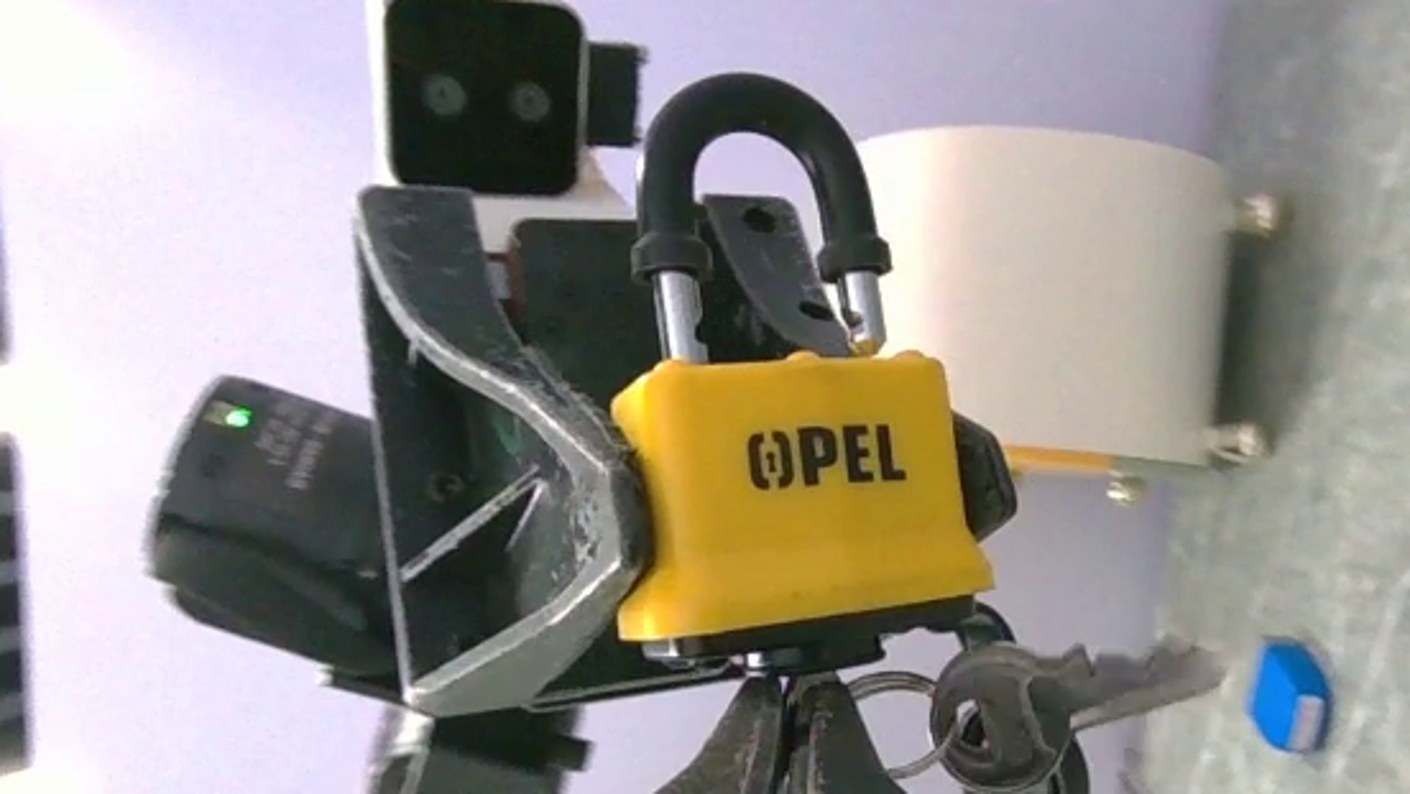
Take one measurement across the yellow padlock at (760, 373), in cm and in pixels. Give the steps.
Actual span ≈ 7.7 cm
Edge pixels: (703, 79), (811, 633)
Apparent span = √((811 − 703)² + (633 − 79)²) = 564 px
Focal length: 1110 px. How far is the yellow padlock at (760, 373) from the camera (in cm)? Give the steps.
Distance from the camera = focal length × actual span ÷ apparent span = 1110 × 7.7 ÷ 564 = 15.2 cm
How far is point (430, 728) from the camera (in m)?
0.316
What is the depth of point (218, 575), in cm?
27.4
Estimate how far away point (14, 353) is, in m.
0.801
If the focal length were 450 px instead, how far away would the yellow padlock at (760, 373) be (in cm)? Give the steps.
Distance from the camera = focal length × actual span ÷ apparent span = 450 × 7.7 ÷ 564 = 6.1 cm
